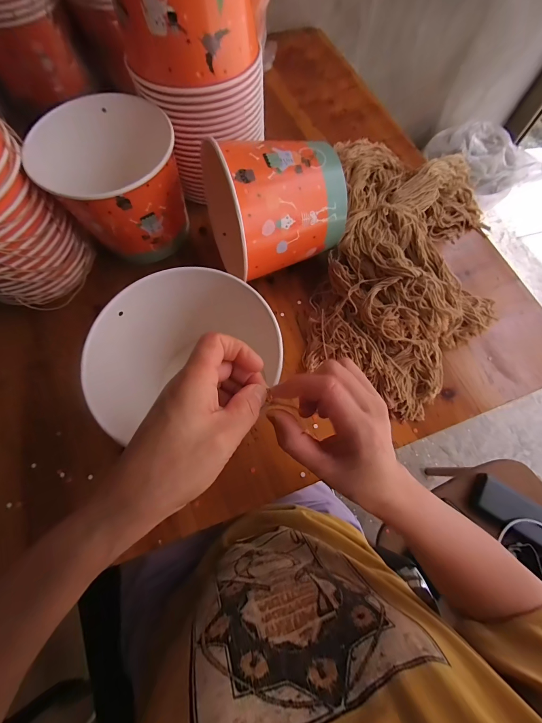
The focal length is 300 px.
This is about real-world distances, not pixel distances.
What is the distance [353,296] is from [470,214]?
0.825ft

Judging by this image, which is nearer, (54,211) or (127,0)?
(127,0)

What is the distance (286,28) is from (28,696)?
4.556 ft

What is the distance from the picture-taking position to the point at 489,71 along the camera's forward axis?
0.864m

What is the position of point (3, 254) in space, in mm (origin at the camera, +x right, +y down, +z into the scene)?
(-297, -121, 330)

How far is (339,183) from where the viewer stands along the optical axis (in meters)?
0.322

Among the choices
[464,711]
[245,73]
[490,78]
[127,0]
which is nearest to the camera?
[464,711]

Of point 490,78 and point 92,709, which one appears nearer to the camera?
point 92,709

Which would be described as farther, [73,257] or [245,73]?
[73,257]

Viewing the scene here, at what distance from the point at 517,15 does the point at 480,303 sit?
3.290 feet

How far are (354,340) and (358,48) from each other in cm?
82.7

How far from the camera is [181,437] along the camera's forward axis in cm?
17.0

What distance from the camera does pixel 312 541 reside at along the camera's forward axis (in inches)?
14.73

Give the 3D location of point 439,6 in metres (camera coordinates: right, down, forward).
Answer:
(0.412, -0.866, 0.682)

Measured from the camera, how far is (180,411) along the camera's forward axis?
0.175 m

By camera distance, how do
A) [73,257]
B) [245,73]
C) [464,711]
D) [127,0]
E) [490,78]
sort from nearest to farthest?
1. [464,711]
2. [127,0]
3. [245,73]
4. [73,257]
5. [490,78]

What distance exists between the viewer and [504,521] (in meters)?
0.558

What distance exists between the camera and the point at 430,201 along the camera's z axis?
39.8cm

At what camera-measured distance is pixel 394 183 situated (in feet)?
1.278

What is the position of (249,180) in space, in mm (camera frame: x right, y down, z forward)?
(-21, -180, 287)

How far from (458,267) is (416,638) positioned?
446 millimetres

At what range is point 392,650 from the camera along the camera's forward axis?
210mm

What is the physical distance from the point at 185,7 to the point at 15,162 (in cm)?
22.9
